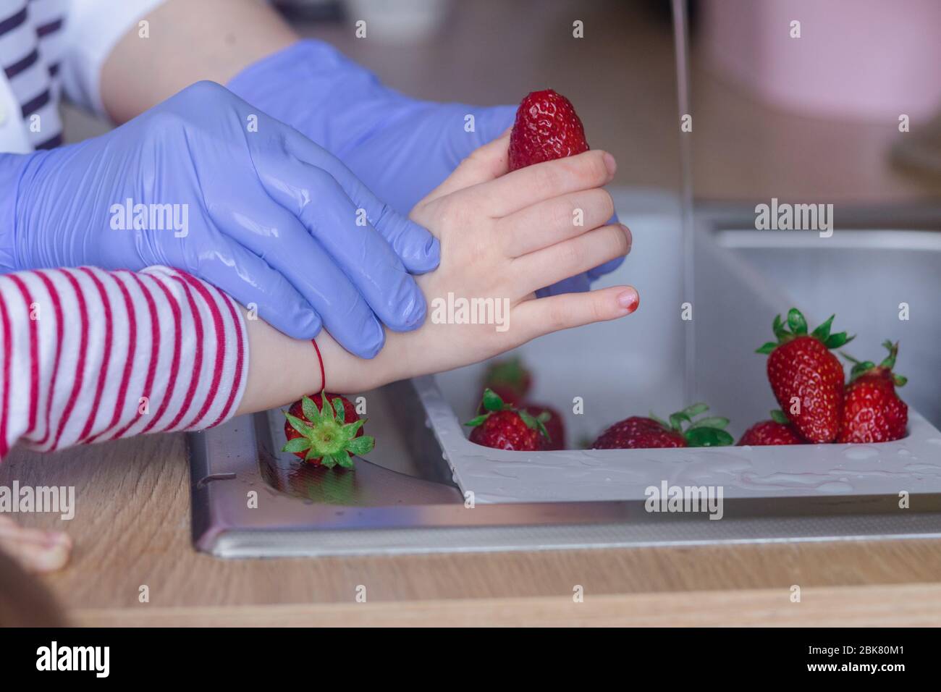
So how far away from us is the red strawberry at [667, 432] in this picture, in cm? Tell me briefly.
Maybe 63.8 centimetres.
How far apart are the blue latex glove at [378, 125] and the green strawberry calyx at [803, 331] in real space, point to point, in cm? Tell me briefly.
approx 22.4 centimetres
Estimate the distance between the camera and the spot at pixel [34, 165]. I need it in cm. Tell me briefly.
Roughly 63.5 centimetres.
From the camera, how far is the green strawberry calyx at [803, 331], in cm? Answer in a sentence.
It's about 65.1 centimetres away.
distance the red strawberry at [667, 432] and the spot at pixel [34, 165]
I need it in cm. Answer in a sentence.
It's about 27.0 centimetres.
